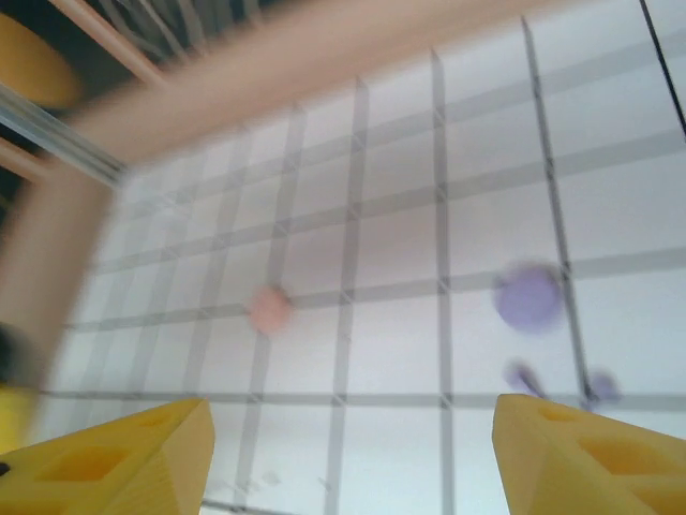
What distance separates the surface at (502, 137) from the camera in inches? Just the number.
16.2
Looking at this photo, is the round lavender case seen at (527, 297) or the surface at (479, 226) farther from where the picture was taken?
surface at (479, 226)
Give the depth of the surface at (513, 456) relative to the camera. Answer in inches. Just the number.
3.2
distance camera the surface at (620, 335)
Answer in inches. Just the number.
11.8
